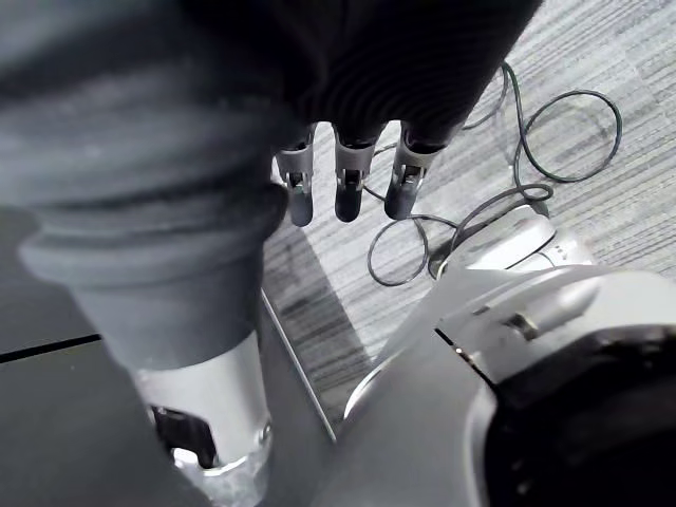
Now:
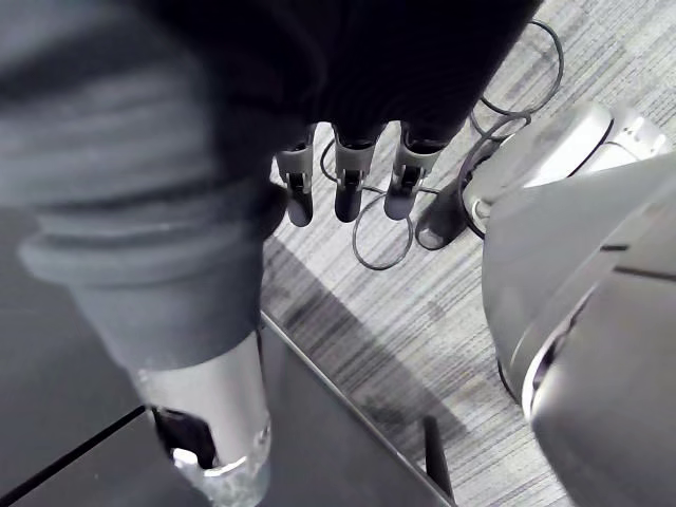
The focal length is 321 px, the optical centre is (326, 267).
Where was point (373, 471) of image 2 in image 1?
[314, 458]
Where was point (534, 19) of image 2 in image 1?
[602, 93]
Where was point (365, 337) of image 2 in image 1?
[354, 343]
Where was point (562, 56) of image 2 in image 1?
[620, 137]
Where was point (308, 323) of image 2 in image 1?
[306, 314]
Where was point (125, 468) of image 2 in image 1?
[107, 370]
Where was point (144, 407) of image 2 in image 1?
hidden
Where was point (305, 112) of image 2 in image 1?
on the gripper
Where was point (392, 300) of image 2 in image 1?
[389, 317]
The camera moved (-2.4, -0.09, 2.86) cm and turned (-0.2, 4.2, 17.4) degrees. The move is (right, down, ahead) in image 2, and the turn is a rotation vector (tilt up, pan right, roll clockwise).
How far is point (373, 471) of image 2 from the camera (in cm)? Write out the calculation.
Same point in image 1: (314, 458)
Lens distortion: small
Corrected for the turn = (314, 458) rotated by (0.2, -4.2, -17.4) degrees = (348, 455)
Shift in x = 348 - 373 = -25 px
Pixels from centre = 348 - 326 = 22 px
Depth = (focal length * move right - pixels from centre * move ahead) / shift = (321 * (-2.4) - 22 * 2.86) / (-25) = (-770.4 - 62.92) / (-25) = -833.32 / (-25) = 33.3 cm
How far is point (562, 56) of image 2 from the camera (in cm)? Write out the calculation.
Same point in image 1: (620, 137)
Lens distortion: small
Corrected for the turn = (620, 137) rotated by (0.2, -4.2, -17.4) degrees = (532, 69)
Shift in x = 532 - 562 = -30 px
Pixels from centre = 532 - 326 = 206 px
Depth = (focal length * move right - pixels from centre * move ahead) / shift = (321 * (-2.4) - 206 * 2.86) / (-30) = (-770.4 - 589.16) / (-30) = -1359.56 / (-30) = 45.3 cm
